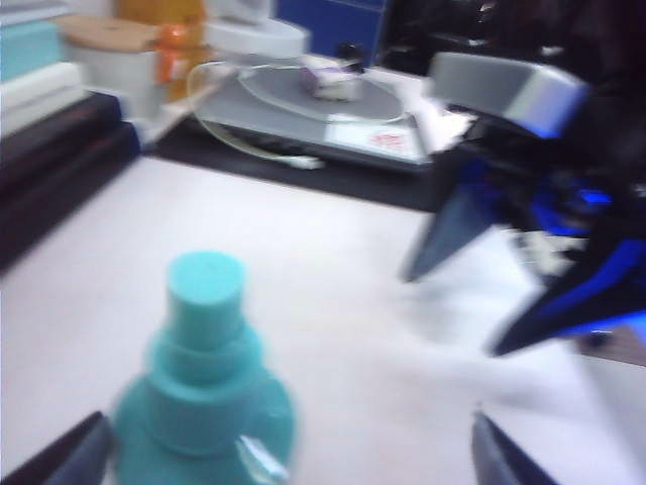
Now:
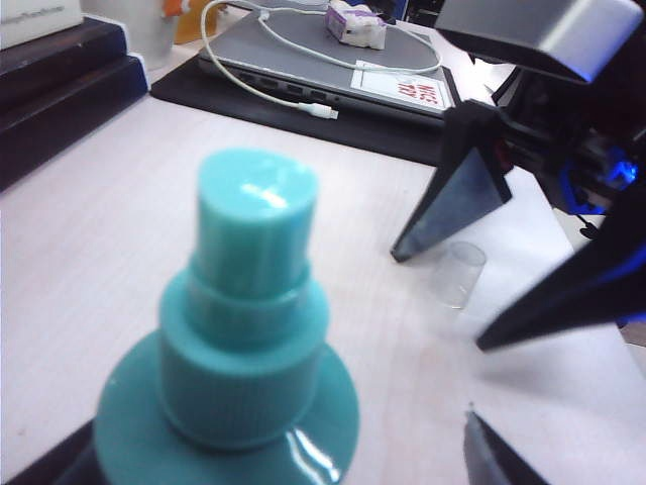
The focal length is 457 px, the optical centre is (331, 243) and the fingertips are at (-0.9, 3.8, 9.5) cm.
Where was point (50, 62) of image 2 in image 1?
[58, 136]
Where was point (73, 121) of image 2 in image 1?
[80, 185]
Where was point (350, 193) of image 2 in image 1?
[334, 236]
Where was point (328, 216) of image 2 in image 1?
[321, 256]
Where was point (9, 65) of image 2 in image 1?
[25, 143]
